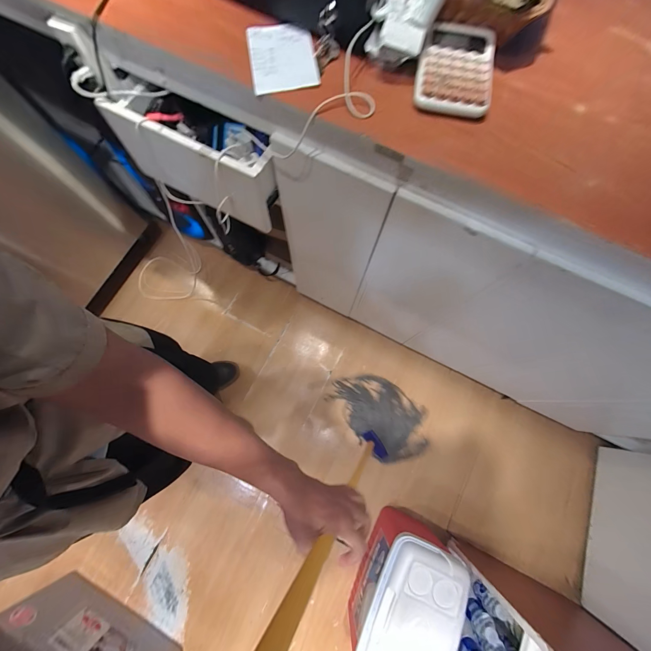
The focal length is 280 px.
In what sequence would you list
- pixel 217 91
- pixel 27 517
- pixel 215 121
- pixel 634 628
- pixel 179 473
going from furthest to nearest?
pixel 634 628 > pixel 179 473 > pixel 215 121 > pixel 217 91 > pixel 27 517

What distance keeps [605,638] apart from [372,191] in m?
1.427

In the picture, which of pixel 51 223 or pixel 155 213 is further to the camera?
pixel 155 213

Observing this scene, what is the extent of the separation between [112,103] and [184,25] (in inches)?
8.81

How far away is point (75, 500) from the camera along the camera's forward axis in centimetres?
38.7

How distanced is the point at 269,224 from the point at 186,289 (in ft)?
2.673

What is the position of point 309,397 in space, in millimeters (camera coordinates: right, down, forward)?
(-70, 315, 1226)

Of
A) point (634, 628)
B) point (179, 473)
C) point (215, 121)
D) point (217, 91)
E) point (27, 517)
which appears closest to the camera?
point (27, 517)

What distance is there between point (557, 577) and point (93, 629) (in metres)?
1.617

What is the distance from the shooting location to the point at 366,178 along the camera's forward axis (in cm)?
49.9

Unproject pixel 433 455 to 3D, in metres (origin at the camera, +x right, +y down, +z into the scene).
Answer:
(0.462, 0.554, 1.193)

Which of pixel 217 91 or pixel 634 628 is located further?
pixel 634 628

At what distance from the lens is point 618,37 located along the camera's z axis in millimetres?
498

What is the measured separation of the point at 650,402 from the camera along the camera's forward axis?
27.29 inches

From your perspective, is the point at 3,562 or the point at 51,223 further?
the point at 51,223

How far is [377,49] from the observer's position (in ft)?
1.445

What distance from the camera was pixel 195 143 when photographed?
54.0 centimetres

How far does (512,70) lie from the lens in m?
0.465

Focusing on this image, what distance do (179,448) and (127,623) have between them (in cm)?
122.2

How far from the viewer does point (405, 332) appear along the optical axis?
1046mm

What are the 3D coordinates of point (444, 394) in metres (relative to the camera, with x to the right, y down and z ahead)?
(0.520, 0.298, 1.218)

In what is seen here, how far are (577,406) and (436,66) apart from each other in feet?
3.379

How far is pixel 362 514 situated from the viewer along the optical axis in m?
0.400
